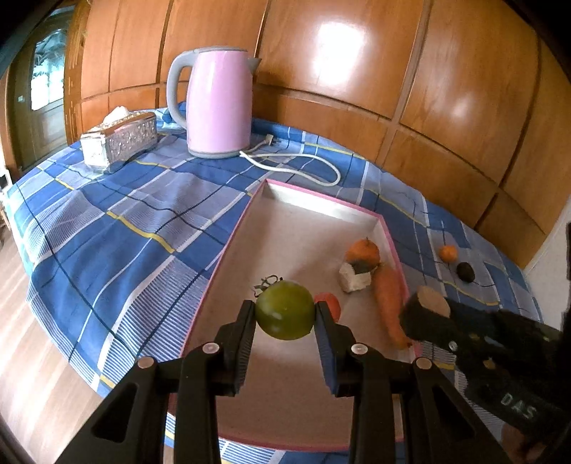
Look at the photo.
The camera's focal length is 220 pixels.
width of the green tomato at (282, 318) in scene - 3.1 centimeters
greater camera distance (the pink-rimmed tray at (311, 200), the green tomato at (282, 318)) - the pink-rimmed tray
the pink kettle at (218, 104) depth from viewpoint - 33.6 centimeters
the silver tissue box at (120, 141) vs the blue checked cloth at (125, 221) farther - the silver tissue box
